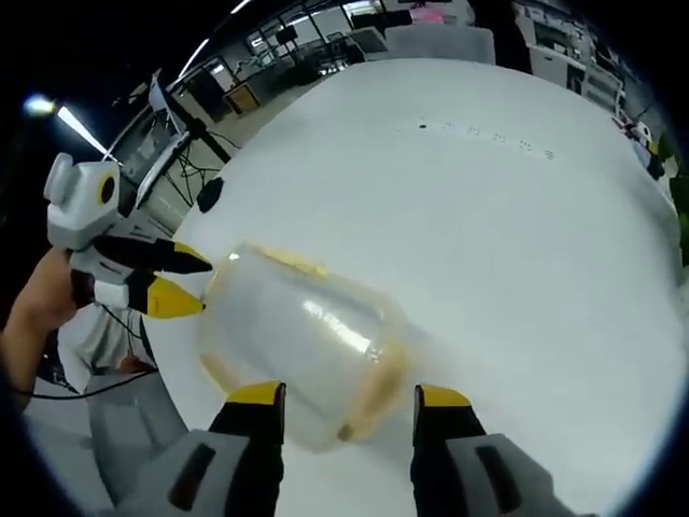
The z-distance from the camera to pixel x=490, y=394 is 0.14 m.
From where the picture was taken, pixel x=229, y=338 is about 0.25 m away.
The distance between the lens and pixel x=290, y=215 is 0.30 m.
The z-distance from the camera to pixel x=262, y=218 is 0.33 m.
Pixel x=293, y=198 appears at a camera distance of 0.32 m.
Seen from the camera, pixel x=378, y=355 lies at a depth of 0.18 m.
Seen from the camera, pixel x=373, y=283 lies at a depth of 0.22 m.
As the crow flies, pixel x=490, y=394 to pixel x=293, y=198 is 0.34 m.
